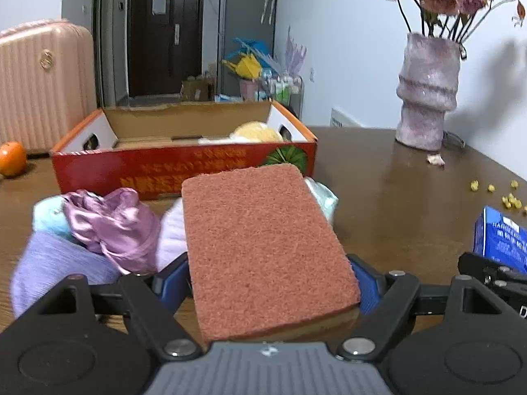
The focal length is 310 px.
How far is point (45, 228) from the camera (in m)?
0.230
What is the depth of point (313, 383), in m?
0.048
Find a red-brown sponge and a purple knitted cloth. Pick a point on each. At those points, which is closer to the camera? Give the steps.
Red-brown sponge: at (269, 263), depth ≈ 12.4 cm
Purple knitted cloth: at (48, 259), depth ≈ 18.1 cm
Comparison: 12.4 < 18.1
Closer: red-brown sponge
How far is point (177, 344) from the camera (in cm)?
6.1
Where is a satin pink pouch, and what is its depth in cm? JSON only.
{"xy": [117, 226], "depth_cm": 20.4}
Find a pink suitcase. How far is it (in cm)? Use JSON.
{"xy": [26, 86], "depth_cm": 37.6}
